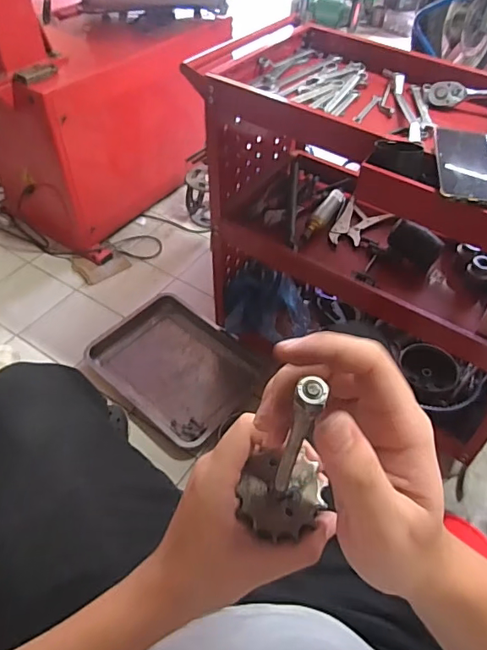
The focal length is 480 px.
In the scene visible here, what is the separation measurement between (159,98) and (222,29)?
29.7cm

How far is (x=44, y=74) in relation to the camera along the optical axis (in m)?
1.108

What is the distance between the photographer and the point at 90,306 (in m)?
1.365

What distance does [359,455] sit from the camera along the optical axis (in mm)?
189

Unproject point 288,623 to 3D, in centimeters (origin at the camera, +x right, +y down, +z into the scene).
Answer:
(3.5, 21.9, 38.5)

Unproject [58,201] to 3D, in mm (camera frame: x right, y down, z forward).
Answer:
(-519, -356, 1368)

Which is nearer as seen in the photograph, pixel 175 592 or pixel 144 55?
pixel 175 592

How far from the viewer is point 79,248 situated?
4.676ft

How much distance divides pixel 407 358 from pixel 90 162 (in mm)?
1171

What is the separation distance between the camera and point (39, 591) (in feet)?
1.424

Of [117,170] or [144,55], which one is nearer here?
[144,55]

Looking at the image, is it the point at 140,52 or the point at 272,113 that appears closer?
the point at 272,113

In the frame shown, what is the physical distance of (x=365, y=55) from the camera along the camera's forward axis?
0.910 m

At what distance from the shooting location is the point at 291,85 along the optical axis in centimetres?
83.6

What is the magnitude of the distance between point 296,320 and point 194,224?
1.999 feet

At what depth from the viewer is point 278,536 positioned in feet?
0.956

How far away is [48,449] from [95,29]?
134.8cm

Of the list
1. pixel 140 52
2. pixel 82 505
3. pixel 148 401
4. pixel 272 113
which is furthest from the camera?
pixel 140 52

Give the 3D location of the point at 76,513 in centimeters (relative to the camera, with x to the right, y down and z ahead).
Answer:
(-15.6, 17.4, 49.0)

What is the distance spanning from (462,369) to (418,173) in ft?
1.954

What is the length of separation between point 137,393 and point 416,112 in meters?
0.847

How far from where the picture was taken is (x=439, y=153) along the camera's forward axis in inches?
23.84

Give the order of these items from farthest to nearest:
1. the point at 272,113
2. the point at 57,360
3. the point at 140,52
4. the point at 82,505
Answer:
1. the point at 140,52
2. the point at 57,360
3. the point at 272,113
4. the point at 82,505
